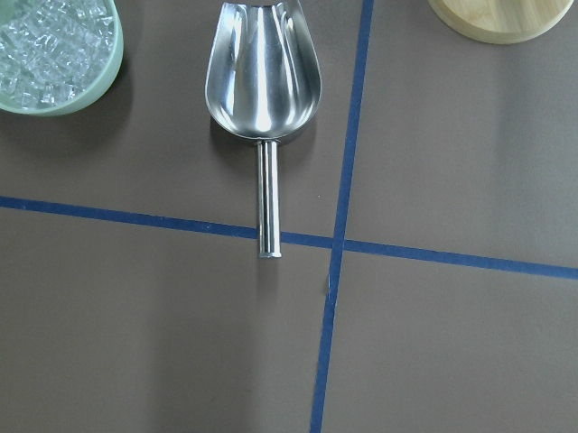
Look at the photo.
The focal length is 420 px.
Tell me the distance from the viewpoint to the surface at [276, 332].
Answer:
The surface at [276, 332] sits about 37.0 centimeters away.
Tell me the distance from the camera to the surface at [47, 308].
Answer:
It's about 37.2 centimeters away.
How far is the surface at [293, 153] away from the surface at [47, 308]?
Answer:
About 26.1 centimeters apart.
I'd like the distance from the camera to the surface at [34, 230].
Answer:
Approximately 37.7 centimeters.
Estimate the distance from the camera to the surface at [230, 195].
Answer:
It's roughly 37.9 centimeters from the lens.
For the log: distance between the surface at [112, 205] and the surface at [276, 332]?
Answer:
That's roughly 18.7 centimeters.
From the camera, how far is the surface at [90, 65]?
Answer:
Somewhere near 35.0 centimeters.
